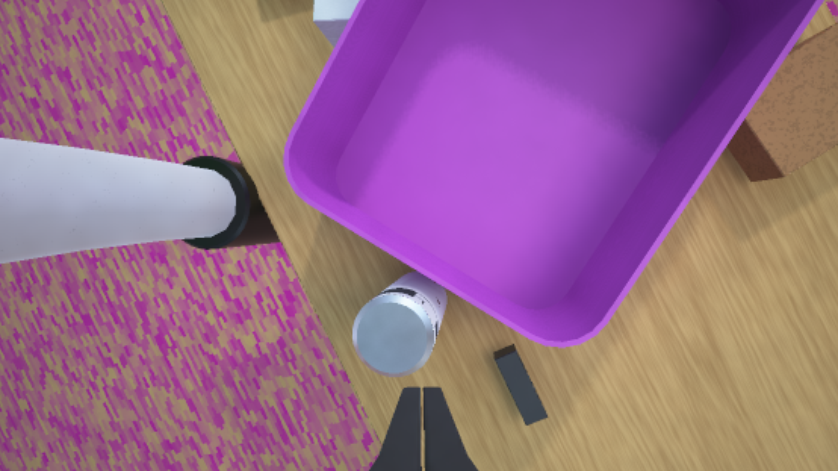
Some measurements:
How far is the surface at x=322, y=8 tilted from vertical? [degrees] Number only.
89
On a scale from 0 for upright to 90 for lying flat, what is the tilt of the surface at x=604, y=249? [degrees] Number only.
1
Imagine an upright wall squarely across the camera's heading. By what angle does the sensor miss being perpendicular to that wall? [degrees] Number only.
8
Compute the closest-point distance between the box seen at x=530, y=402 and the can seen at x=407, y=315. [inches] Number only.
2.3
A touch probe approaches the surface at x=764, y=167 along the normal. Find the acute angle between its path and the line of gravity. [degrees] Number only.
90
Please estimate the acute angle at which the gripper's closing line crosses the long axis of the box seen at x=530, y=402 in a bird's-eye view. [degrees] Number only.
65
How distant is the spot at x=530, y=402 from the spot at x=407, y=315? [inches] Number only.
6.9
